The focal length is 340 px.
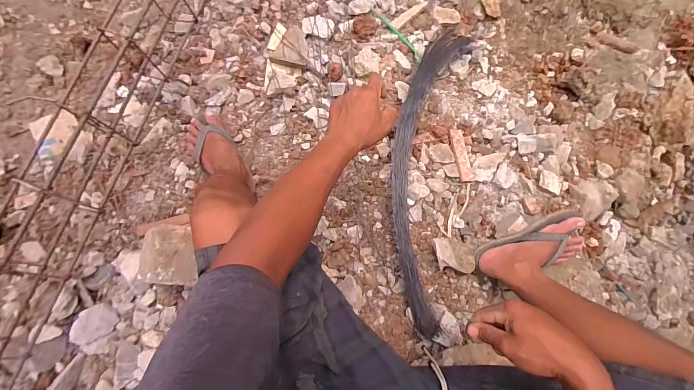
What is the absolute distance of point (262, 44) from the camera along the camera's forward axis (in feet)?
3.17

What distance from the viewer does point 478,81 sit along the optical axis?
91.7 cm

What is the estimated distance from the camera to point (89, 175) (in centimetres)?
85.1

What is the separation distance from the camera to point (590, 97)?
898mm

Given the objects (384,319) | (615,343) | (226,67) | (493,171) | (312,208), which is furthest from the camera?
(226,67)

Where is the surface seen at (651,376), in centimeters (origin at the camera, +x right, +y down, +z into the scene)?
(40.6, 24.2, 44.7)

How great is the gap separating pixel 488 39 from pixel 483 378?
862mm

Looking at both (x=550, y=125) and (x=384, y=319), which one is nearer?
(x=384, y=319)

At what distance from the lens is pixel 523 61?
943 millimetres

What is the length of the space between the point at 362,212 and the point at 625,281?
0.73 metres

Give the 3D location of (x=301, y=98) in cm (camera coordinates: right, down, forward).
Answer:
(-12.2, -25.7, 90.4)

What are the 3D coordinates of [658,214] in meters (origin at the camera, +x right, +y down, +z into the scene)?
(0.804, 0.050, 0.865)

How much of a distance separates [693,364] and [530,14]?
0.88m

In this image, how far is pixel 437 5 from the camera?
3.105 feet

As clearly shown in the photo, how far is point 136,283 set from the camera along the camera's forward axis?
0.78 metres

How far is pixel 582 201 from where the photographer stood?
0.83 meters

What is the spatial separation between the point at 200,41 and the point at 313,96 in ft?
1.26

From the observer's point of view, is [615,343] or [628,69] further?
[628,69]

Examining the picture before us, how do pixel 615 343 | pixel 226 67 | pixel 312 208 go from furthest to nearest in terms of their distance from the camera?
pixel 226 67 → pixel 615 343 → pixel 312 208

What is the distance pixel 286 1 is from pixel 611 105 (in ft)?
3.11

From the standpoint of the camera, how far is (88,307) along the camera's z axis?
790 mm

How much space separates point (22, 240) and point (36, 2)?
69.4cm

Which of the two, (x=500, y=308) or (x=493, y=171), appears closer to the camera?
(x=500, y=308)
